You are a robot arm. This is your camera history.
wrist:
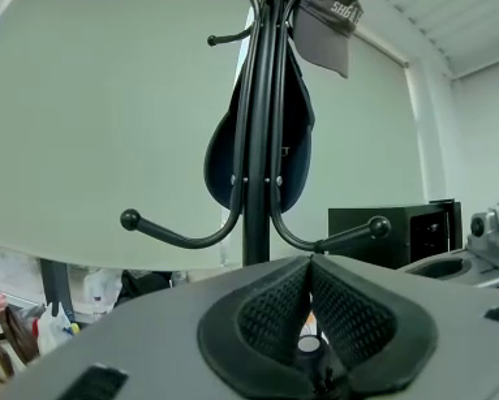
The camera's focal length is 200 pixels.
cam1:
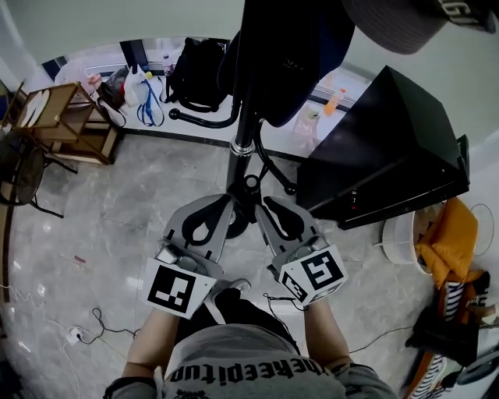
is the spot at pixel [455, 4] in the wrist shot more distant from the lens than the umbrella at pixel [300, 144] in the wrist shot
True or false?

True.

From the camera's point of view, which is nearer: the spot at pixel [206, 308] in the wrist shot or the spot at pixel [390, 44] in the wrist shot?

The spot at pixel [206, 308] in the wrist shot.

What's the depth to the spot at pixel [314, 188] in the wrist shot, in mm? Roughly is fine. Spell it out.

One thousand sixty-three millimetres.

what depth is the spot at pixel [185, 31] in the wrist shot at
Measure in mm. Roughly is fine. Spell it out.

Eight hundred sixty-one millimetres.

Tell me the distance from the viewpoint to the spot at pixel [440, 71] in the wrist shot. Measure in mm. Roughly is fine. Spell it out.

One thousand three hundred seventy-eight millimetres.

